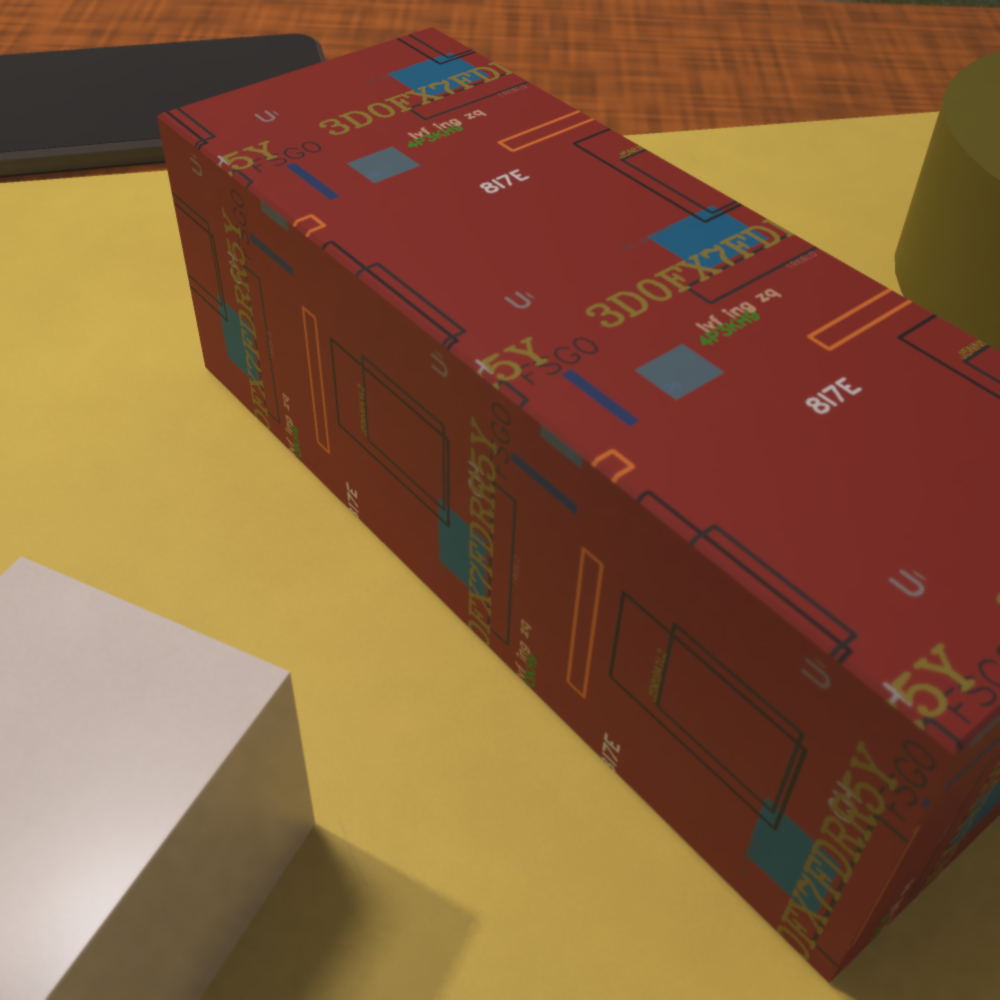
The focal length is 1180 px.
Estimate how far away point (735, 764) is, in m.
0.185
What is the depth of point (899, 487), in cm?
17.6
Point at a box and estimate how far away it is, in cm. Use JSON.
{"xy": [629, 455], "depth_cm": 17.9}
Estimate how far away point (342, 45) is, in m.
0.432
